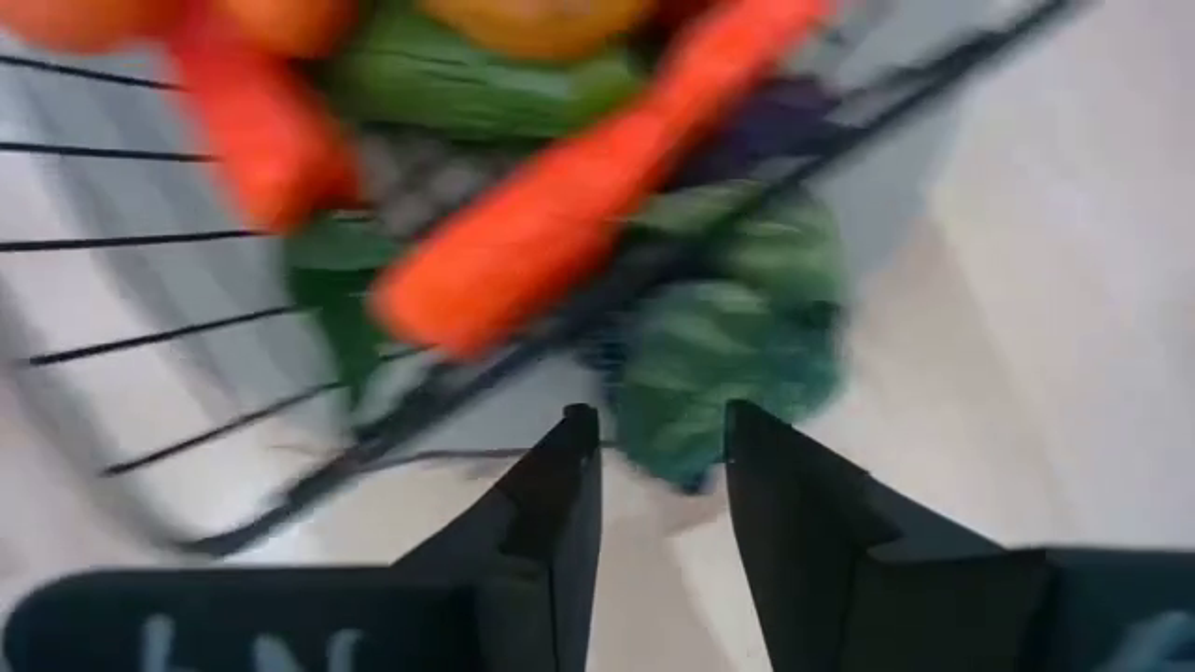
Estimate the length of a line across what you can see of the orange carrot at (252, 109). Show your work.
True size ~ 3.3 cm
Edges: (204, 139), (300, 80)
Size in pixels = sqrt((300 - 204)**2 + (139 - 80)**2) = 113 px
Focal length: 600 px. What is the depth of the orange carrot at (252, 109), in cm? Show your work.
Depth = focal length * true size / size in pixels = 600 * 3.3 / 113 = 17.5 cm
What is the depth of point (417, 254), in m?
0.15
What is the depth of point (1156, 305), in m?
0.21
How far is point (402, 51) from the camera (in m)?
0.18
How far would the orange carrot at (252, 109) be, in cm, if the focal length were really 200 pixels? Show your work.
Depth = focal length * true size / size in pixels = 200 * 3.3 / 113 = 5.8 cm
